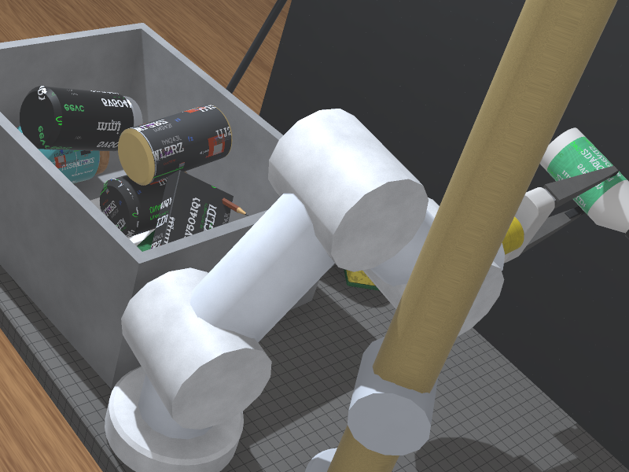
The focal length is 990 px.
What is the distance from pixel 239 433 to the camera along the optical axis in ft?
3.225

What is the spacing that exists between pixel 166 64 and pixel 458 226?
0.645 metres

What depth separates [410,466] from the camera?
3.467 ft

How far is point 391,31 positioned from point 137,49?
41.9 cm

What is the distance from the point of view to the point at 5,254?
1.112 m

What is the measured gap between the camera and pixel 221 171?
4.150 ft

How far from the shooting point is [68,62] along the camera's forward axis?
125.0 cm

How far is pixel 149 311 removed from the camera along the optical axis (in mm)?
913

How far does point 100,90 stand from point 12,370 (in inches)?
43.62

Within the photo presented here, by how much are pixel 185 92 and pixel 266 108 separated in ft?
1.746

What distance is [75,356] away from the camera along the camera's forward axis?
41.24 inches

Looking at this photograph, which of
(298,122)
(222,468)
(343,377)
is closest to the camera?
(298,122)

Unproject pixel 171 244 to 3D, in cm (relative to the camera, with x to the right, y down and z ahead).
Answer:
(-13.8, 0.8, 96.5)

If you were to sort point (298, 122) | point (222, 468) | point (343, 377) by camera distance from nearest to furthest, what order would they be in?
point (298, 122) → point (222, 468) → point (343, 377)

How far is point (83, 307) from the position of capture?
1022 mm

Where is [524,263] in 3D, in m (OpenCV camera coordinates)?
(0.305, 0.040, 1.442)

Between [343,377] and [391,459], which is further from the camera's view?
[343,377]

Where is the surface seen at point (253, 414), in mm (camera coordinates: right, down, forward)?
(-64, 189, 1052)

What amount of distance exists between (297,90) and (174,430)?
0.900 meters

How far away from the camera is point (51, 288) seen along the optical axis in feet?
3.472

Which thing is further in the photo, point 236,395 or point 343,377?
point 343,377

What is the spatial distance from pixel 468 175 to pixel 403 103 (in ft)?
2.709
